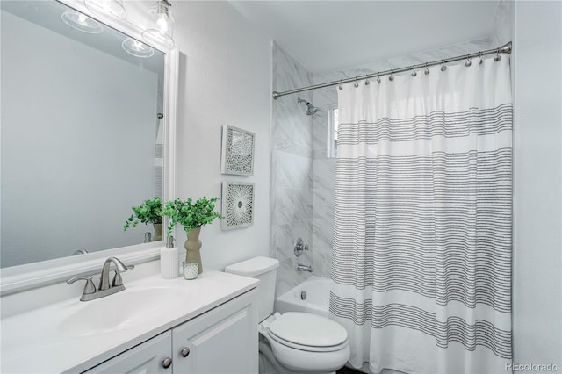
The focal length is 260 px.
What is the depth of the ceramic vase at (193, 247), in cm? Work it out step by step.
Endpoints: (196, 227), (198, 274)
True span ≈ 23.0 cm
Apparent span = sqrt((198 - 196)^2 + (274 - 227)^2) = 47 px
Distance from the camera = focal length * true span / apparent span = 260 * 23.0 / 47 = 127.2 cm
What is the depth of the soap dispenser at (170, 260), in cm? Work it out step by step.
Endpoints: (170, 235), (170, 279)
True span ≈ 20.8 cm
Apparent span = 279 - 235 = 44 px
Distance from the camera = focal length * true span / apparent span = 260 * 20.8 / 44 = 122.9 cm
